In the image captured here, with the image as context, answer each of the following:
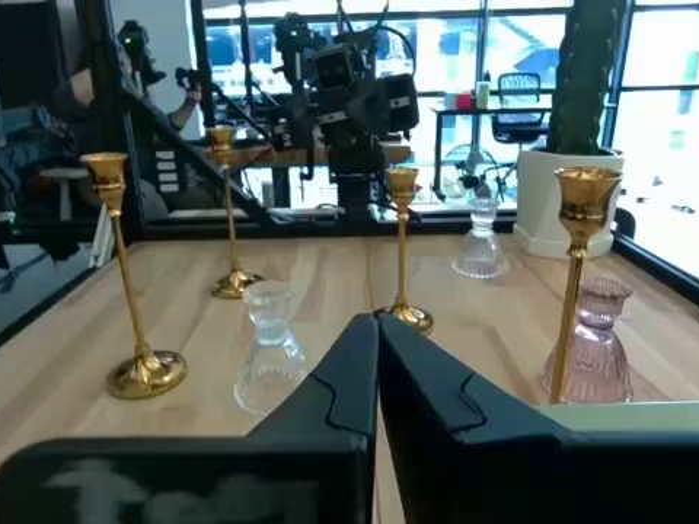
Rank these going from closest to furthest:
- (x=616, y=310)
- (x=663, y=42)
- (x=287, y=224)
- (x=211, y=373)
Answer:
(x=616, y=310) → (x=211, y=373) → (x=287, y=224) → (x=663, y=42)

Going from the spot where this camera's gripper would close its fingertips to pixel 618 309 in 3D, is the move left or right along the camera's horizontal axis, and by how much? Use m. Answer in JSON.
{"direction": "right", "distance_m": 0.188}

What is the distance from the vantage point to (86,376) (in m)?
0.414

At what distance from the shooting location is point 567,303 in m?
0.269

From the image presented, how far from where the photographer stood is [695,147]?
412.4 cm

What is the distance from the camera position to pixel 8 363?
0.433 m

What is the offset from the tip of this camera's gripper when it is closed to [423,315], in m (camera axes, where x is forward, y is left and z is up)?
(0.378, -0.067, -0.036)

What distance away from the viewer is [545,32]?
419.2 centimetres

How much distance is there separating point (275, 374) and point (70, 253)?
54.1 cm

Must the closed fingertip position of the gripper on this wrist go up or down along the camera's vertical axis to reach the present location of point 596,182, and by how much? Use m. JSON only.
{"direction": "up", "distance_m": 0.057}

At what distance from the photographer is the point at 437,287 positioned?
0.573 metres

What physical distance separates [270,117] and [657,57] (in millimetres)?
4731

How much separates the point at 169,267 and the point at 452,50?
13.386ft

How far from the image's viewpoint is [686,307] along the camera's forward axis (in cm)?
50.7

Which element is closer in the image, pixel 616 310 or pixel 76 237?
pixel 616 310

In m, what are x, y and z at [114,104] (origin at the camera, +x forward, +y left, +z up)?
(0.679, 0.343, 0.230)

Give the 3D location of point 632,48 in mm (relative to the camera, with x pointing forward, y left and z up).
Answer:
(4160, -2482, 1871)

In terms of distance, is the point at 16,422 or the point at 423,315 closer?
the point at 16,422

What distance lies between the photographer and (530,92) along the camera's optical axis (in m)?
4.351

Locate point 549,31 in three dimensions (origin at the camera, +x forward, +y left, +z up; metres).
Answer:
(4.193, -1.772, 2.044)

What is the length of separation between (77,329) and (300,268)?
271mm

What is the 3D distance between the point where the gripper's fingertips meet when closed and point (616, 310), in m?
0.304

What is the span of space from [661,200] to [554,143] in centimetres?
396.8

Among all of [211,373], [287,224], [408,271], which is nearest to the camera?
[211,373]

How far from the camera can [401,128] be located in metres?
0.561

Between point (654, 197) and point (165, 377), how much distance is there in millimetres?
4485

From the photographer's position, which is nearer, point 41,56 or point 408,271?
point 408,271
